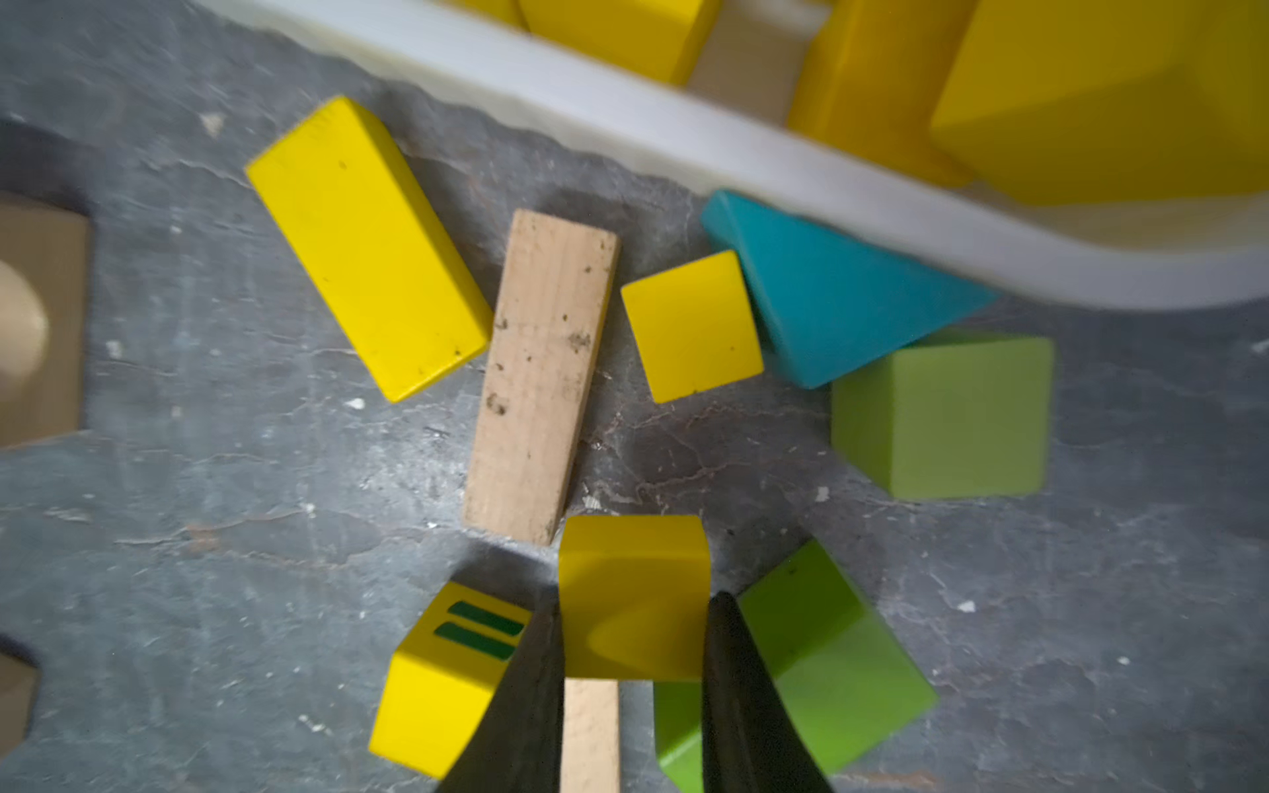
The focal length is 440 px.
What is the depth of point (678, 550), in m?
0.09
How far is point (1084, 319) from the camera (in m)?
0.11
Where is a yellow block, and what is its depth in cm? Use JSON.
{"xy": [635, 569], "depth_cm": 8.6}
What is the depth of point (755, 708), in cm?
6.7
